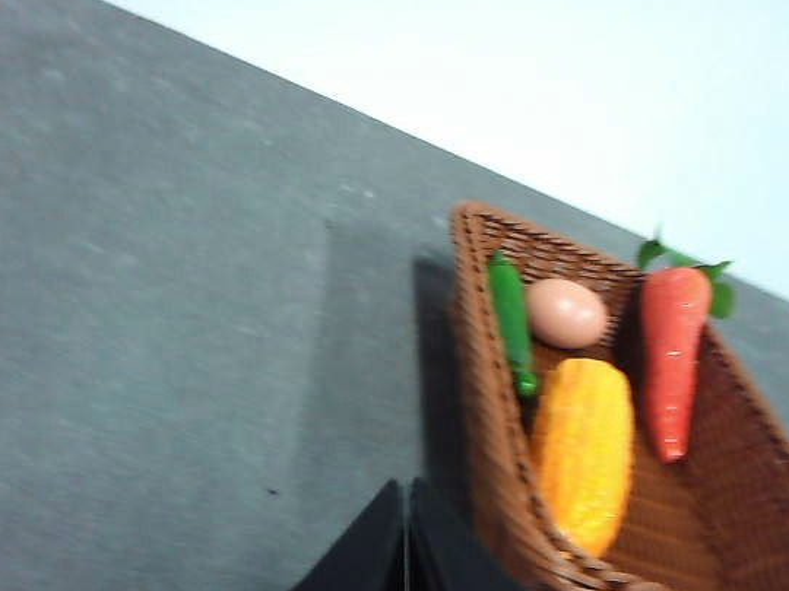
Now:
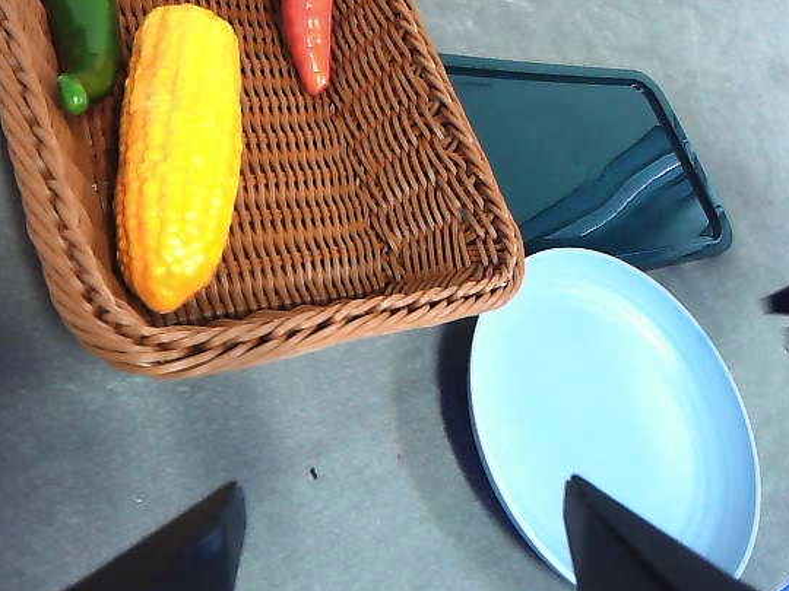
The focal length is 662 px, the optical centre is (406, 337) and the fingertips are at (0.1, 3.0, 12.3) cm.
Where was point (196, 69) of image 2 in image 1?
[608, 396]
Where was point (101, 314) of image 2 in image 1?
[540, 524]
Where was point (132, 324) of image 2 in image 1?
[565, 541]
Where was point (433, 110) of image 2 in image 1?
out of view
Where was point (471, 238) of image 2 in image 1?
out of view
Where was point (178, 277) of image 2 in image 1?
[585, 534]
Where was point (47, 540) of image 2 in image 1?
out of view
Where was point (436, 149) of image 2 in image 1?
out of view
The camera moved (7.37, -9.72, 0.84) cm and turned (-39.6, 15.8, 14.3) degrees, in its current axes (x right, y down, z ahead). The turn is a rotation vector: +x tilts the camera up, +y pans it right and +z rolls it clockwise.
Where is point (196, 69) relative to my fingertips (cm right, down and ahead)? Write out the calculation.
Same point in image 1: (608, 396)
Lens distortion: small
Corrected for the turn = (608, 396) rotated by (39.6, -15.8, -14.3) degrees = (380, -148)
Parallax in y = -148 - 69 = -217 px
Pixels from centre = -148 - 337 = -485 px
Depth = (focal length × move down - pixels from centre × move ahead) / parallax = (662 × (-9.72) - (-485) × 0.84) / (-217) = (-6434.64 - (-407.4)) / (-217) = -6027.24 / (-217) = 27.8 cm
Right of the camera = (x - centre x) × depth / focal length = (196 - 406) × 27.8 / 662 = -8.8 cm
Down from the camera = (y - centre y) × depth / focal length = (69 - 337) × 27.8 / 662 = -11.3 cm
From the fingertips = (right, down, depth) - fingertips = (-8.8, -11.3, 27.8) - (0.1, 3.0, 12.3) = (-8.9, -14.3, 15.5) cm
Between the fingers? no
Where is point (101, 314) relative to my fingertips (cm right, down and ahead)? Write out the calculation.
Same point in image 1: (540, 524)
Lens distortion: small
Corrected for the turn = (540, 524) rotated by (39.6, -15.8, -14.3) degrees = (335, 30)
Parallax in y = 30 - 314 = -284 px
Pixels from centre = 30 - 337 = -307 px
Depth = (focal length × move down - pixels from centre × move ahead) / parallax = (662 × (-9.72) - (-307) × 0.84) / (-284) = (-6434.64 - (-257.88)) / (-284) = -6176.76 / (-284) = 21.7 cm
Right of the camera = (x - centre x) × depth / focal length = (101 - 406) × 21.7 / 662 = -10.0 cm
Down from the camera = (y - centre y) × depth / focal length = (314 - 337) × 21.7 / 662 = -0.8 cm
From the fingertips = (right, down, depth) - fingertips = (-10.0, -0.8, 21.7) - (0.1, 3.0, 12.3) = (-10.1, -3.8, 9.4) cm
Between the fingers? no
